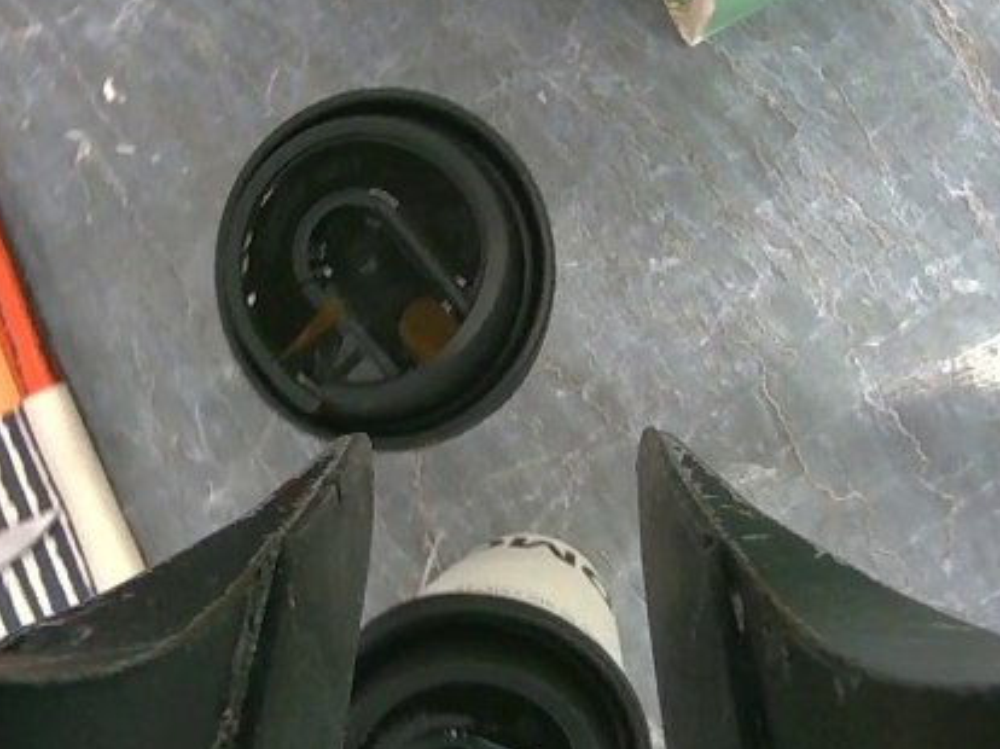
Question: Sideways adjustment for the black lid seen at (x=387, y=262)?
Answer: 2.9cm to the left.

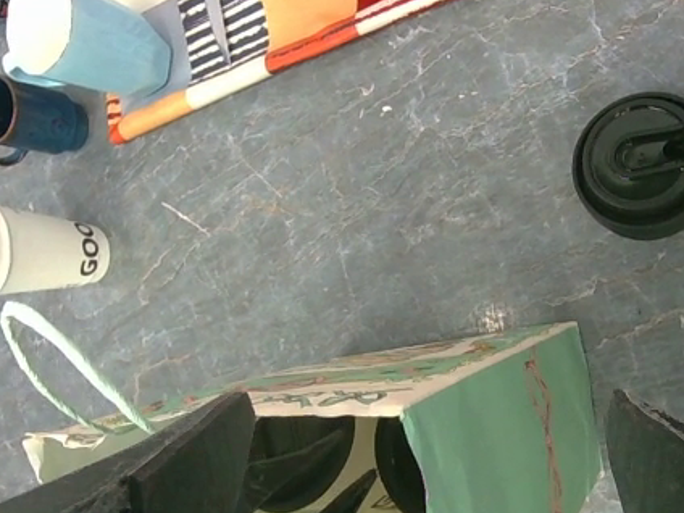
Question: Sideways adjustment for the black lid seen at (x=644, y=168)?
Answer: 13.1cm to the right.

